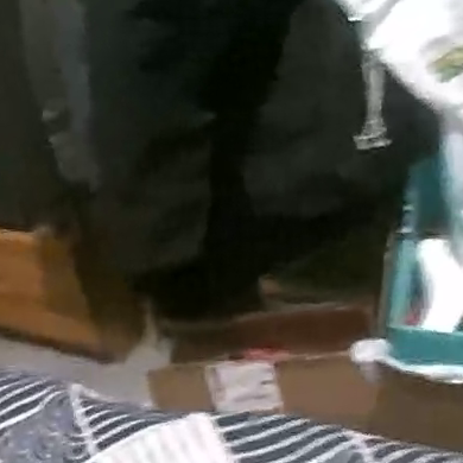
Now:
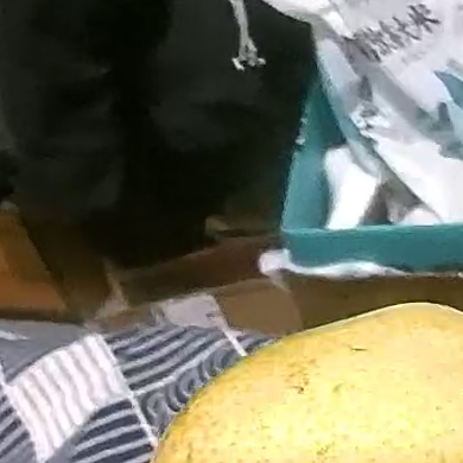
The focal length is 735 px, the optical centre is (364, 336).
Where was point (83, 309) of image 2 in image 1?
[114, 349]
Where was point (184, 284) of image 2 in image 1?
[234, 344]
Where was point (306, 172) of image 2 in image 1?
[405, 262]
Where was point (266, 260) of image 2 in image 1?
[360, 349]
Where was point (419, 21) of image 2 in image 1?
out of view
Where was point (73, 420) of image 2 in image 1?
out of view
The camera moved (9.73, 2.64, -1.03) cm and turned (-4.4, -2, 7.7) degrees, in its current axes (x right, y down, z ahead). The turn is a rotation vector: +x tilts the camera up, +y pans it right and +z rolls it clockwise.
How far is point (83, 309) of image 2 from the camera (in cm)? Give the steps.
In image 1: (114, 349)
Lens distortion: too large to triangulate
Depth ≈ 105.2 cm
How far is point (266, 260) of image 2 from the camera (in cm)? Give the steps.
In image 1: (360, 349)
Lens distortion: small
With the camera's turn undone = (360, 349) rotated by (4.4, 2, -7.7) degrees = (384, 291)
Disparity in x = 384 − 266 = 118 px
Pixels from centre = 384 − 364 = 20 px
Depth = (focal length × move right − pixels from centre × move ahead) / disparity = (735 × 9.73 − 20 × (-1.03)) / 118 = (7151.55 − (-20.6)) / 118 = 7172.15 / 118 = 60.8 cm
